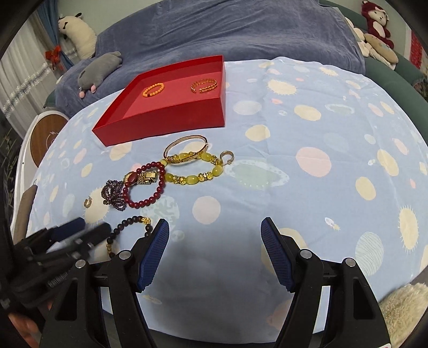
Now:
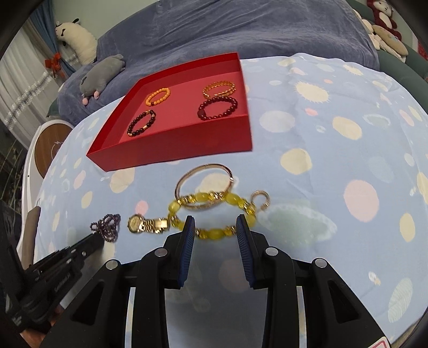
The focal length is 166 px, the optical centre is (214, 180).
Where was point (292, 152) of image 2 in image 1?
[255, 127]
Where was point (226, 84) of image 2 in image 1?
[211, 81]
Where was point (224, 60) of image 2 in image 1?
[210, 61]
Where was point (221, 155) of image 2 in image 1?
[200, 129]
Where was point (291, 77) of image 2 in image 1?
[266, 76]
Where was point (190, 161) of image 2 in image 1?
[176, 134]
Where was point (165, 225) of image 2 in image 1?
[154, 176]
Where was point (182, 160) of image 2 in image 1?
[170, 134]
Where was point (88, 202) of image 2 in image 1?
[88, 171]
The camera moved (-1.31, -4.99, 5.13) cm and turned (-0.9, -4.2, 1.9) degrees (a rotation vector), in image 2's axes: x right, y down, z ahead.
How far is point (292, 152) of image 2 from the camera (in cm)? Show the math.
In image 1: (255, 127)
Lens distortion: too large to triangulate
Depth ~ 16.6 cm
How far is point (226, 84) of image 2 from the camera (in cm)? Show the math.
In image 1: (211, 81)
Lens distortion: too large to triangulate
Depth ~ 27.4 cm
